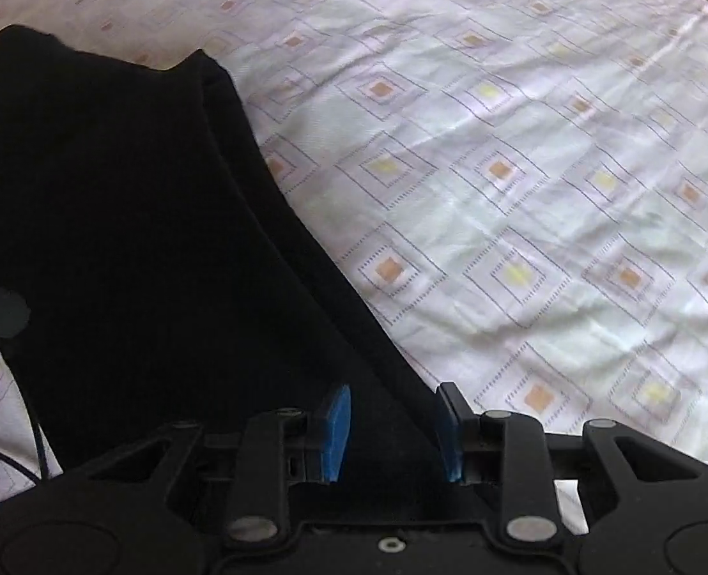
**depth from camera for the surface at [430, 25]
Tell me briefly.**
Depth: 28.3 centimetres.

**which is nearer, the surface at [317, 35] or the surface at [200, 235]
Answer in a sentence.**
That's the surface at [200, 235].

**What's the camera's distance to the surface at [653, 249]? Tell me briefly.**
Approximately 20.5 centimetres.

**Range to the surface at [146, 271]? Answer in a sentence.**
I'd estimate 21.0 centimetres.

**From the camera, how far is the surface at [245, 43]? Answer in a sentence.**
It's about 29.2 centimetres away.

